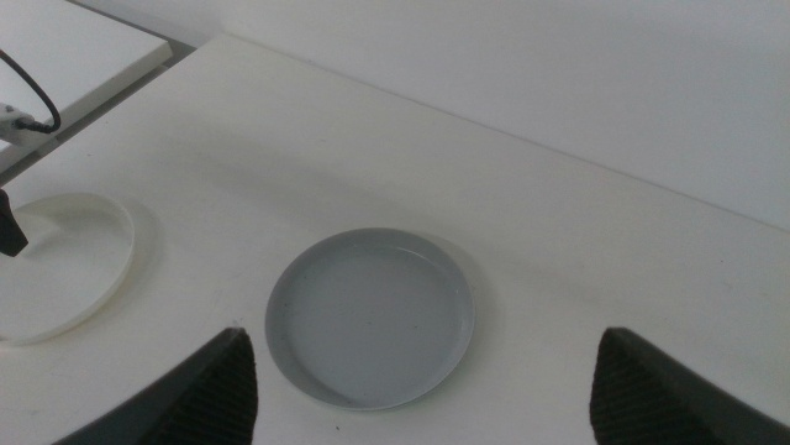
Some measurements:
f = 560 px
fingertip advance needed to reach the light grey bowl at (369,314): 35.5 cm
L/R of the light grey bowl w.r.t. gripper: Left
